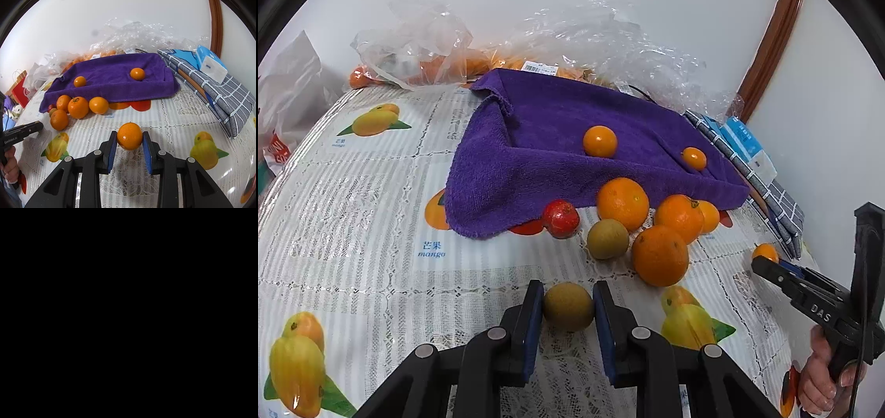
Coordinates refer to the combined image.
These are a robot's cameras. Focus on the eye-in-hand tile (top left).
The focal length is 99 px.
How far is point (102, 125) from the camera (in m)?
0.163
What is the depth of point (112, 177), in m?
0.100
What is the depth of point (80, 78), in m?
0.231
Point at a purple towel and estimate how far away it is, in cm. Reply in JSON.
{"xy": [115, 78], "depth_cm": 25.5}
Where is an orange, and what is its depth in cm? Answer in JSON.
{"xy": [130, 138], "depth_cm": 10.2}
